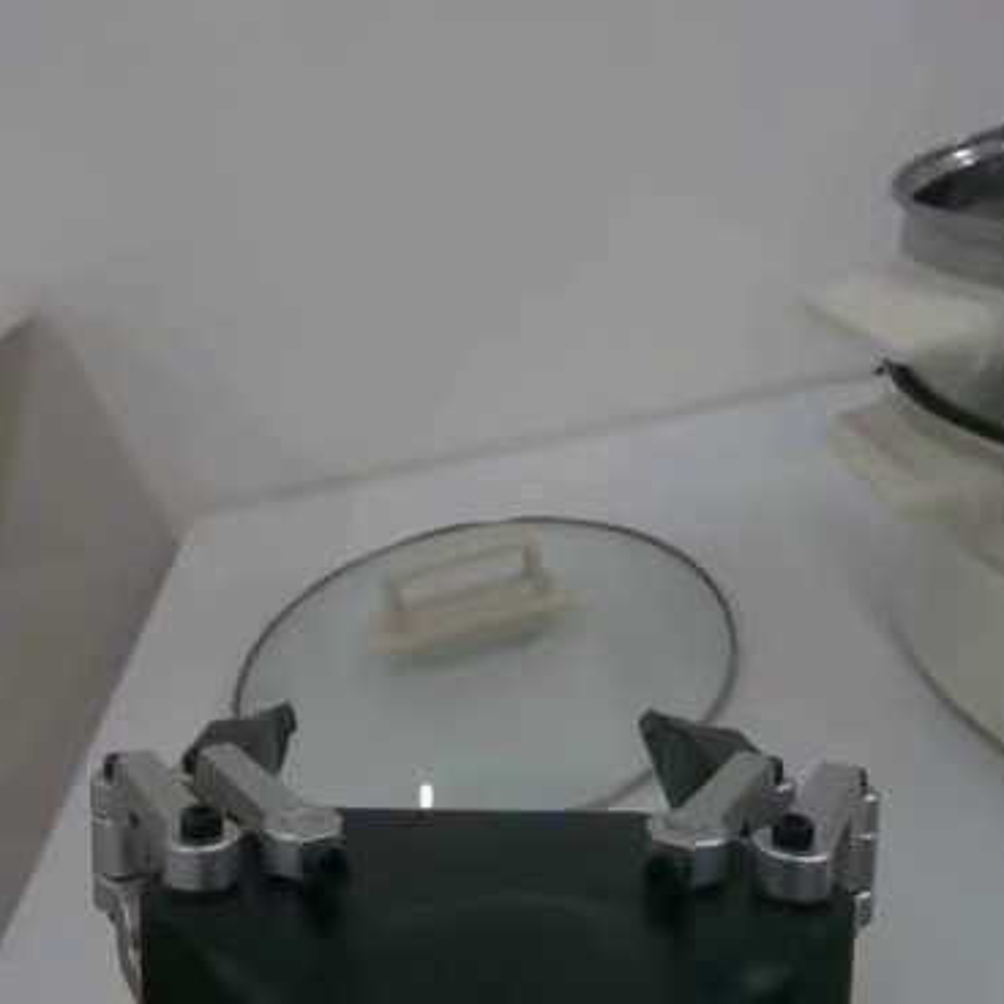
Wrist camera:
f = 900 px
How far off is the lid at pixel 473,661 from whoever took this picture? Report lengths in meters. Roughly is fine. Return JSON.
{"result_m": 0.50}
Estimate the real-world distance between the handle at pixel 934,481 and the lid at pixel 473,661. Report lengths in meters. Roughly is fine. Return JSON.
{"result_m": 0.26}
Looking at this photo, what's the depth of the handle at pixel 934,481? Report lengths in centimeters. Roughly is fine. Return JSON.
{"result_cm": 32}
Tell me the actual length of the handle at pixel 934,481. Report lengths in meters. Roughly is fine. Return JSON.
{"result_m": 0.08}
